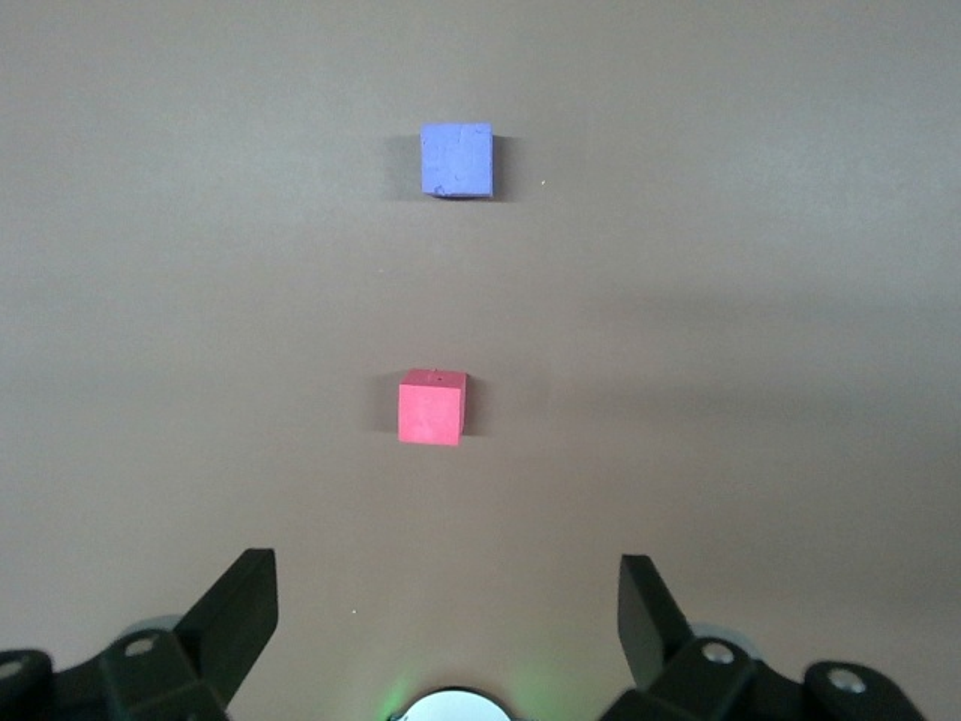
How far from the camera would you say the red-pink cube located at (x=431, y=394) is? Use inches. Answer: 22.2 in.
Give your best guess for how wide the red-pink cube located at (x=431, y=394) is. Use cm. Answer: 6.3 cm.
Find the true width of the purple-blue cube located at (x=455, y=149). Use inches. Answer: 2.4 in.
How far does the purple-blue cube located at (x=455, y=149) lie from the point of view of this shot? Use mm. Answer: 508 mm.
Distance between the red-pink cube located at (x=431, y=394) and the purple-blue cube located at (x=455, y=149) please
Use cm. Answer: 22.5 cm.
